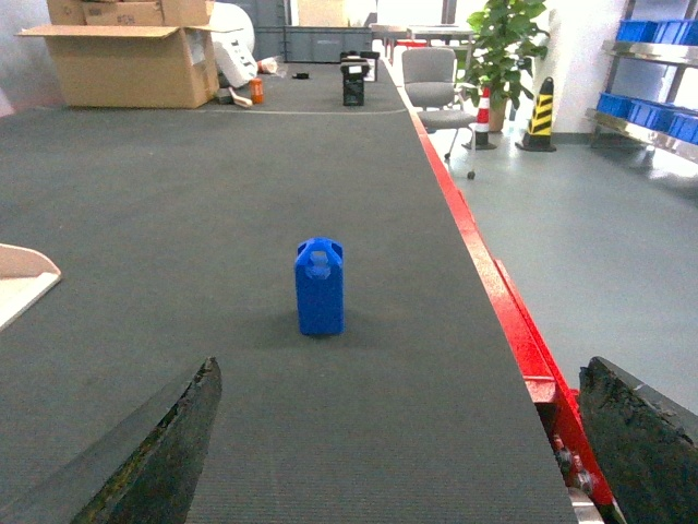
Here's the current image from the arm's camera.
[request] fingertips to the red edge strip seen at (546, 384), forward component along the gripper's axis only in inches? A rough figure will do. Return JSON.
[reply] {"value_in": 9}
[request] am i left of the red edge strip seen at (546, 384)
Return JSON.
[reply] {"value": true}
